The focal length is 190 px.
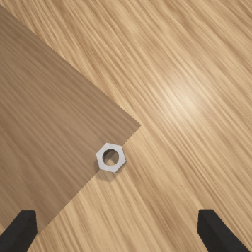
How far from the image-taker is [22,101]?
0.34m

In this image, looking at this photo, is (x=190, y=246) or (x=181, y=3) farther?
(x=181, y=3)

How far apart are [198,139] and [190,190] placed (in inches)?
2.91

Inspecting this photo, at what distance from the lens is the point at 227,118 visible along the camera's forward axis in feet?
0.98

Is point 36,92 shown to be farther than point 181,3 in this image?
No

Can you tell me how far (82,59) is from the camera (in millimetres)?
351

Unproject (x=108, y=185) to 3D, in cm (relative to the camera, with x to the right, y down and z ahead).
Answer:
(-2.6, 8.8, 28.7)

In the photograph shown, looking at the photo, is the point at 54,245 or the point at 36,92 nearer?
the point at 54,245

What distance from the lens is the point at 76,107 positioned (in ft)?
1.06

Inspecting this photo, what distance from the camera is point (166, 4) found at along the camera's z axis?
0.37 meters

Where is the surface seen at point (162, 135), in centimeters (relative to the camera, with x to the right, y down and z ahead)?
(5.6, 1.5, 30.0)

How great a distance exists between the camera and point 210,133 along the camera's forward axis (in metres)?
0.29

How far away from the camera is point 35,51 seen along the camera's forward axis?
36.4cm

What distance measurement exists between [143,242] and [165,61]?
0.28 metres

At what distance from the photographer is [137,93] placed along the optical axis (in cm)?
32.3

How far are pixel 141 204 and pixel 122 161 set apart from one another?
0.07m

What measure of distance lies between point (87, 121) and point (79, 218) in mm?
146

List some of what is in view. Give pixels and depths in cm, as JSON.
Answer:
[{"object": "nut", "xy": [105, 151], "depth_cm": 28.4}]
